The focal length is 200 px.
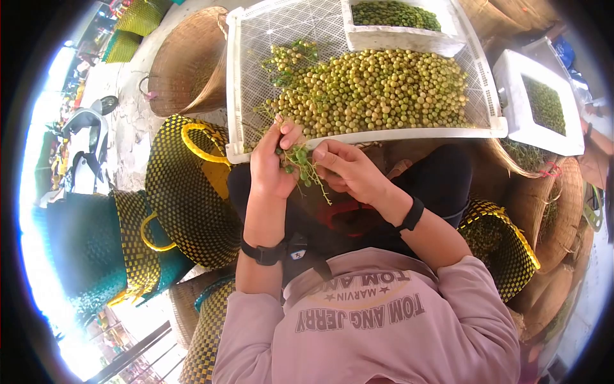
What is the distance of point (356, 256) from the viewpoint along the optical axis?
1.214ft

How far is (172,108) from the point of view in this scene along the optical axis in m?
0.75

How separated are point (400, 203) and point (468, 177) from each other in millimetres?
325

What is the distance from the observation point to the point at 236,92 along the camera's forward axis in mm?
495

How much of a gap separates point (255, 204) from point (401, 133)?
1.203 feet

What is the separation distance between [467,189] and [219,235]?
110.7 centimetres

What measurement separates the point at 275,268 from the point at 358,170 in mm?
218

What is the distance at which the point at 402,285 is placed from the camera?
0.23 m

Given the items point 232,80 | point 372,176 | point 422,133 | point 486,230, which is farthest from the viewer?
point 486,230

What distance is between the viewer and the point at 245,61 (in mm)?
489

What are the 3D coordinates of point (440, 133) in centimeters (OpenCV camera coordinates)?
(29.7, -16.7, 41.3)

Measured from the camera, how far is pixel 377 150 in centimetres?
84.4

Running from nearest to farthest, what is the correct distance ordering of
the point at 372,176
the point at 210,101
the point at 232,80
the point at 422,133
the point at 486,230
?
the point at 372,176 < the point at 422,133 < the point at 232,80 < the point at 210,101 < the point at 486,230

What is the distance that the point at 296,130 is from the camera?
10.55 inches

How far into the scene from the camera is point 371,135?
44.5cm

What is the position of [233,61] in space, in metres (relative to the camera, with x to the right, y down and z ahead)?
(-0.292, -0.451, 0.471)

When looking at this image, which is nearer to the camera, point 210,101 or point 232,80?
point 232,80

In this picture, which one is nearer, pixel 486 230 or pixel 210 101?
pixel 210 101

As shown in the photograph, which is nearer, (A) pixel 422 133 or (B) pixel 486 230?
(A) pixel 422 133

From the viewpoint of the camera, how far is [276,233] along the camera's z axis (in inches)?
12.00

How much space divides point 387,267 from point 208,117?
131.3 centimetres

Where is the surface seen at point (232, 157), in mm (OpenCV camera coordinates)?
(-245, -115, 487)

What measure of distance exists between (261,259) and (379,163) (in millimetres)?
734
